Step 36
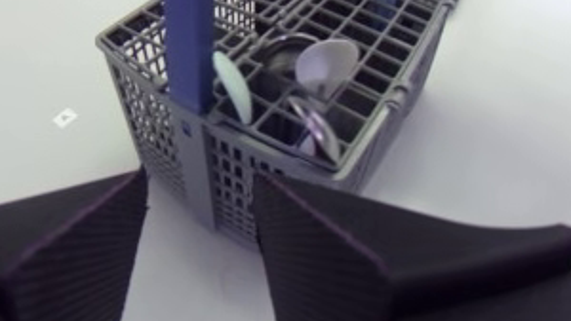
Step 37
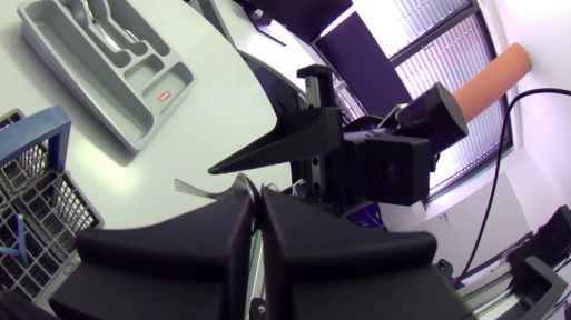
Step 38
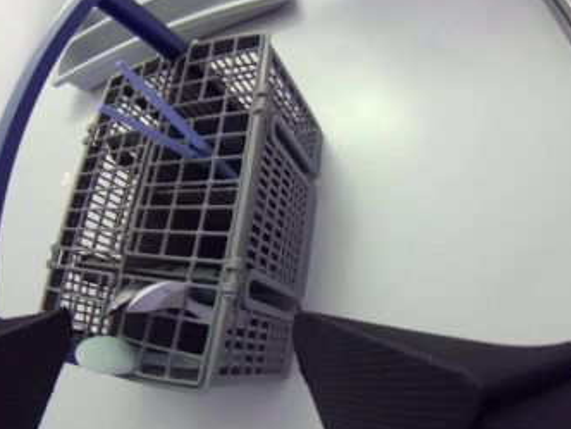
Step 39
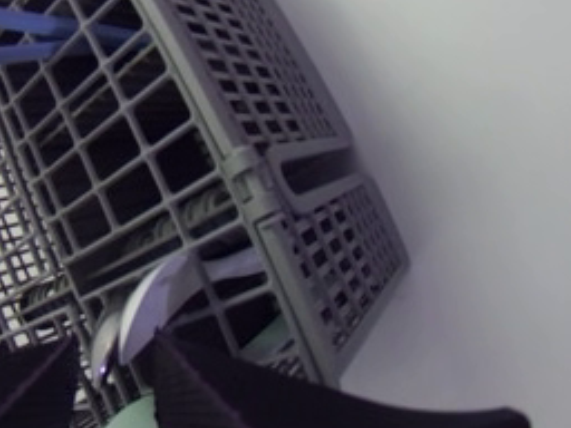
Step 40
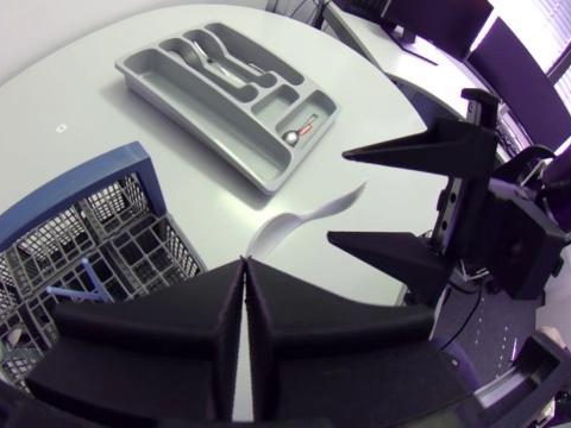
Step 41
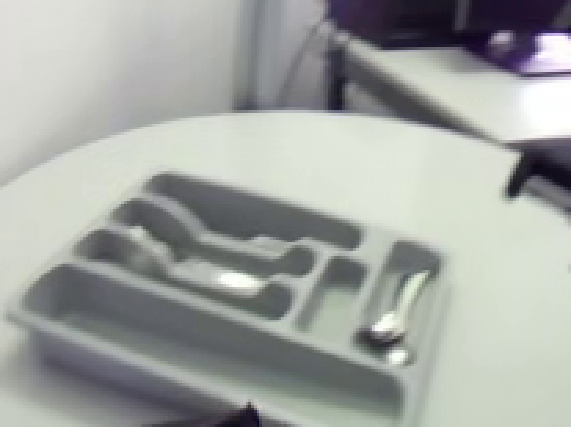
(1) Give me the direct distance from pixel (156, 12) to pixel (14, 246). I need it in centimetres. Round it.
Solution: 57
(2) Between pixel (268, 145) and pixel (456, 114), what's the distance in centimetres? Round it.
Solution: 38
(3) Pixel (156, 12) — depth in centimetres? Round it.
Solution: 109
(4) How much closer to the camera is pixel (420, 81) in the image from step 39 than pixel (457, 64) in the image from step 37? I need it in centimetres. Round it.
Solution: 207
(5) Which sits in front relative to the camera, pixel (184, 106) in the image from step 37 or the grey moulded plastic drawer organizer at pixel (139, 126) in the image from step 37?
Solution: grey moulded plastic drawer organizer at pixel (139, 126) in the image from step 37
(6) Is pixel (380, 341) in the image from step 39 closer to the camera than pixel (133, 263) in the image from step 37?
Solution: No.
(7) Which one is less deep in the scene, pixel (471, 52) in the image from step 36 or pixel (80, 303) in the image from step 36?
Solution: pixel (80, 303) in the image from step 36
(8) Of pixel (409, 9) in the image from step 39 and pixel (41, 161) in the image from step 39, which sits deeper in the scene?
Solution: pixel (409, 9) in the image from step 39
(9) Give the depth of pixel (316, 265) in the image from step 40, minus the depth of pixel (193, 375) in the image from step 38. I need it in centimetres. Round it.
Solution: 22
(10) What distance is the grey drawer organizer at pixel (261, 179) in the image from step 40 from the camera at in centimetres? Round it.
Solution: 37
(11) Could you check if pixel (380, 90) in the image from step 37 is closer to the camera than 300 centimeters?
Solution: Yes.
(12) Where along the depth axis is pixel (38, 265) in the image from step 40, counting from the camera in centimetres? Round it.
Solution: 15
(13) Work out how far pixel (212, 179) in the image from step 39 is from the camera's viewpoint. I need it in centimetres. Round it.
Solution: 13
